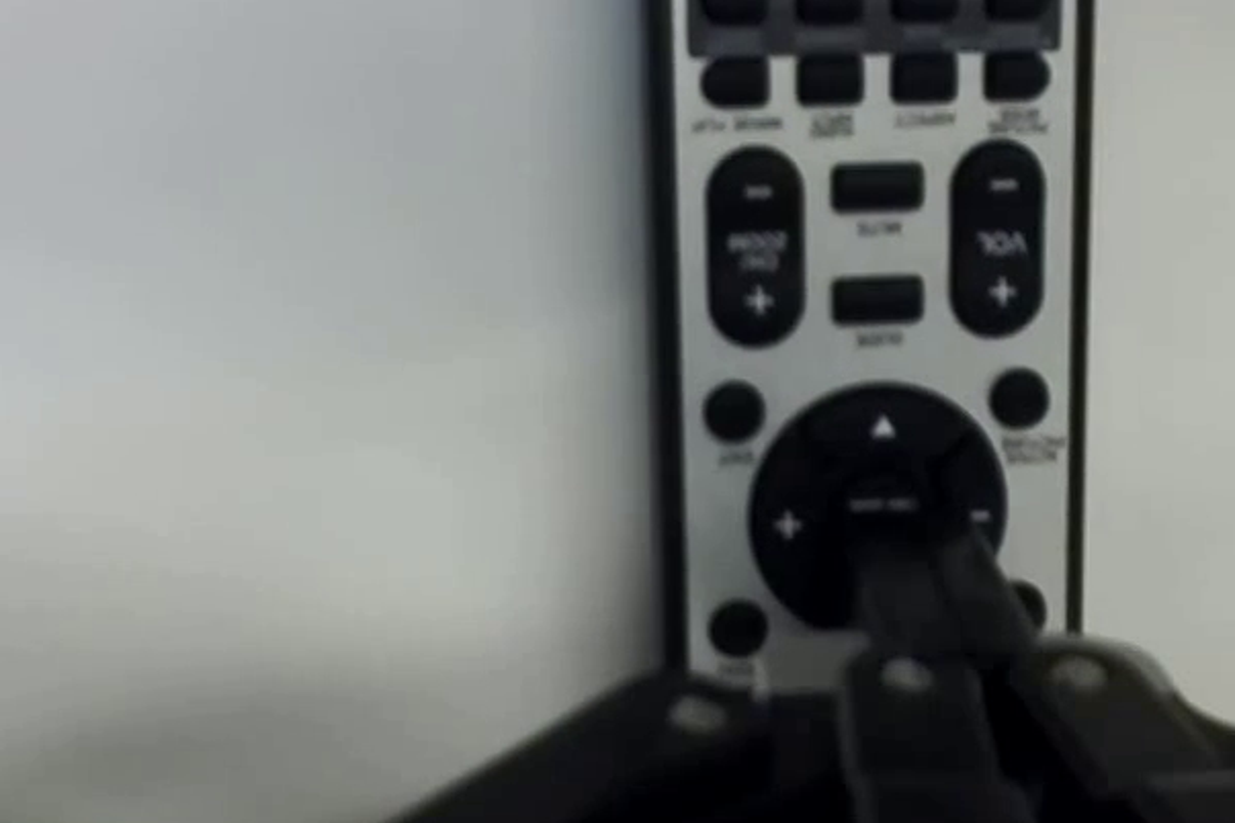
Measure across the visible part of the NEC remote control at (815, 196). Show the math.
True size ~ 5.0 cm
Endpoints: (654, 196), (1086, 196)
Size in pixels = 1086 - 654 = 432 px
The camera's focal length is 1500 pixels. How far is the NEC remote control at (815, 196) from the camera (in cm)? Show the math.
Distance = focal length * true size / size in pixels = 1500 * 5.0 / 432 = 17.4 cm
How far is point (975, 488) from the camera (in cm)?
17.5
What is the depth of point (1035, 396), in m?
0.17
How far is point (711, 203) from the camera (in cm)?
16.6
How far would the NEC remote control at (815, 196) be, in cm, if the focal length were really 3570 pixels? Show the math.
Distance = focal length * true size / size in pixels = 3570 * 5.0 / 432 = 41.3 cm
